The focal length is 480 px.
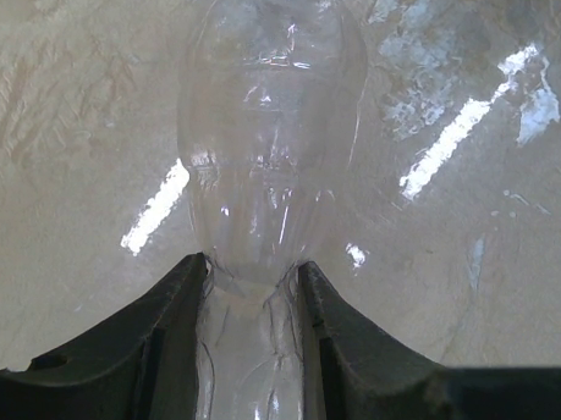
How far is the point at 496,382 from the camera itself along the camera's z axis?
0.111ft

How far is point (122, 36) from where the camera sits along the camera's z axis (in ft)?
0.656

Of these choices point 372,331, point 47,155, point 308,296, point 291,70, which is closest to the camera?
point 372,331

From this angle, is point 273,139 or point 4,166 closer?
point 273,139

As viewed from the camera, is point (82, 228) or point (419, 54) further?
point (82, 228)

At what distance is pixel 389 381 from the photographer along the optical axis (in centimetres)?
6.2

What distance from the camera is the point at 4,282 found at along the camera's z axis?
22.7cm

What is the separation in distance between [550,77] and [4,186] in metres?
0.244

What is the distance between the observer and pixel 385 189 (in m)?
0.208

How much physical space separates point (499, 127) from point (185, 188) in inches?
5.43

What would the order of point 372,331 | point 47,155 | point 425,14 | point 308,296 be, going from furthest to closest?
1. point 47,155
2. point 425,14
3. point 308,296
4. point 372,331

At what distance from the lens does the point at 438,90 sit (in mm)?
198

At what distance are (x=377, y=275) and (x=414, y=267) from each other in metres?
0.017

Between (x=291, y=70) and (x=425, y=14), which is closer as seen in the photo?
(x=291, y=70)

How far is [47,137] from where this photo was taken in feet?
0.693

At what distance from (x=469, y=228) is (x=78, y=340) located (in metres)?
0.172

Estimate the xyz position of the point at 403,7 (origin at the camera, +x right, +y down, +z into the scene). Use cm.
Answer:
(5.1, -8.3, 19.1)

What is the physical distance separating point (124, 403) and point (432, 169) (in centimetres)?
16.7

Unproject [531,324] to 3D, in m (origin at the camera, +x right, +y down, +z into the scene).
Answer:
(0.113, 0.052, 0.217)

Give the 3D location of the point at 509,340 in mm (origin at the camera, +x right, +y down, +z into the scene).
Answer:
(104, 59, 219)

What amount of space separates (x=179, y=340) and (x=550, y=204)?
0.566 ft

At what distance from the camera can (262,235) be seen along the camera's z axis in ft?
0.424

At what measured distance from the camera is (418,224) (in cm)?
21.0
